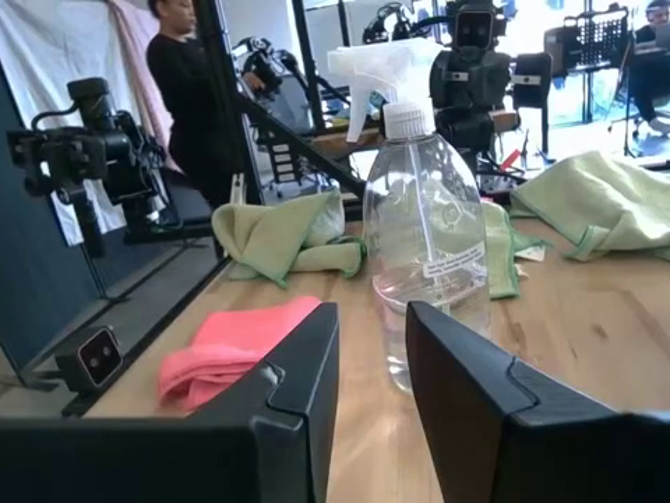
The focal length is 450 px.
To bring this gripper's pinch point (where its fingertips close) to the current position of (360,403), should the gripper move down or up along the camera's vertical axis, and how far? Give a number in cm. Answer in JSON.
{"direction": "down", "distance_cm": 10.1}

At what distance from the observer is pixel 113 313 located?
273.3 cm

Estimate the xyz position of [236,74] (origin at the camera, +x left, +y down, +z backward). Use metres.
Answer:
(0.159, -0.286, -0.735)

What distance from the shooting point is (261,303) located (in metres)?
0.548

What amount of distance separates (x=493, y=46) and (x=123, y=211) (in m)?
0.723

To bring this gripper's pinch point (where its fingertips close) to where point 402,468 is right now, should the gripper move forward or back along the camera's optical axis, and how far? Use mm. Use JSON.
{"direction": "forward", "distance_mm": 186}

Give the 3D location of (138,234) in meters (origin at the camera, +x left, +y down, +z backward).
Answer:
(0.384, -0.034, -0.894)

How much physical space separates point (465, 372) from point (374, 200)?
0.243 metres

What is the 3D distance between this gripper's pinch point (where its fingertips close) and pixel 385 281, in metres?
0.215

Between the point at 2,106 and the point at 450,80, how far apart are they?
2.343m

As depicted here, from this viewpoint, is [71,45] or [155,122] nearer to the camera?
[71,45]

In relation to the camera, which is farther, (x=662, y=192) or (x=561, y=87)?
(x=561, y=87)

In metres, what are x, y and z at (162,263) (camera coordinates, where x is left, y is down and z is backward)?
(1.306, 0.089, -3.465)

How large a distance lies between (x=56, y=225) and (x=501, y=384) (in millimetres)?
2788

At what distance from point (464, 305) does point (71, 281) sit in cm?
268.1

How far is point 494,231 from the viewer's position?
0.554 metres

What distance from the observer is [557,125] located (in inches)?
144.69

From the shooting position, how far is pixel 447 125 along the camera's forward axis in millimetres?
682

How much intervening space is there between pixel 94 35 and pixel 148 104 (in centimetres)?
48.0

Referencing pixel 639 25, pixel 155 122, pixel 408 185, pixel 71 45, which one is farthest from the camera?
pixel 639 25

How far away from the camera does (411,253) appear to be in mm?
303

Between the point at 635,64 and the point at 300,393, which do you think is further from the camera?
the point at 635,64

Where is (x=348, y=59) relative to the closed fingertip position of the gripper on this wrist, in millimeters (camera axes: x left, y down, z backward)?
(4, -134, -166)

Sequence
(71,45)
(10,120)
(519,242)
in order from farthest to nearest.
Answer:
(71,45), (10,120), (519,242)

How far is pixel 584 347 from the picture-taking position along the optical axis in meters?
0.371

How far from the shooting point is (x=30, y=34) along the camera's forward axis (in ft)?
7.059

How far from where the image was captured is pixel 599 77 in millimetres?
3474
